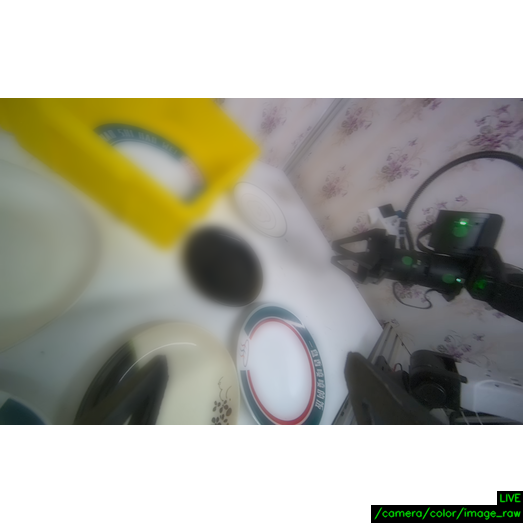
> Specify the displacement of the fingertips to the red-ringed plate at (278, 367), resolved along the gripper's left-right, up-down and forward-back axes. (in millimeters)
right by 36, down by 195, forward by 133
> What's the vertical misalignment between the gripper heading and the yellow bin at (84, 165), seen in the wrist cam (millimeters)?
up by 83
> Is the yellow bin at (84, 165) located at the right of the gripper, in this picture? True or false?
false
